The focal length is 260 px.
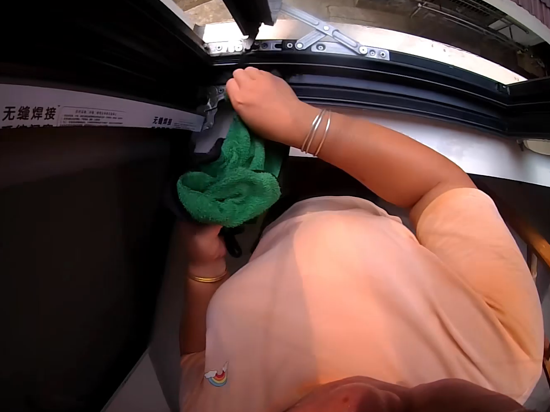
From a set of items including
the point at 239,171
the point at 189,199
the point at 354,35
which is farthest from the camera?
the point at 354,35

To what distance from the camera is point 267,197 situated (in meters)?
0.280

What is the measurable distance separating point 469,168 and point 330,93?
334 mm

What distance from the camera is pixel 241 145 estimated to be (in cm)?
32.3

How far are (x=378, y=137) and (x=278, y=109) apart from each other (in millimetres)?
129

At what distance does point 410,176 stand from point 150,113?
1.000 feet

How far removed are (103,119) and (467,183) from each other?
391 mm

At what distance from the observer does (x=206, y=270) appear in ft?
1.102

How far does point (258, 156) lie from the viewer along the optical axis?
34.0cm

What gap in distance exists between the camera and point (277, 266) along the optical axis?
0.279m

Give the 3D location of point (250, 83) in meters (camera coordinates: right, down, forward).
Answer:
(-0.032, -0.167, 0.319)

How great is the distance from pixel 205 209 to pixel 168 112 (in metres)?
0.137

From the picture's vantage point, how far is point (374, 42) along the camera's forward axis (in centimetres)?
38.2

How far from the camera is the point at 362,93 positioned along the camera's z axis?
15.48 inches

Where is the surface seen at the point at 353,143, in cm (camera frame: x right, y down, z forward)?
(9.5, -7.4, 29.0)

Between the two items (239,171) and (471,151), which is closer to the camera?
(239,171)

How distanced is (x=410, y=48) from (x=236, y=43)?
0.338 metres

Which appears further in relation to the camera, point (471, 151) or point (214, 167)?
point (471, 151)

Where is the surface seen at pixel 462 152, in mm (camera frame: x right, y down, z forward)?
(384, -101, 408)

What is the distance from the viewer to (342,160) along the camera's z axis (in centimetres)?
30.8

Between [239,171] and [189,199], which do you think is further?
[239,171]

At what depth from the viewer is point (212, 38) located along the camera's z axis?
41.3cm

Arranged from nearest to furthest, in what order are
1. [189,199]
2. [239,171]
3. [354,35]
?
[189,199]
[239,171]
[354,35]
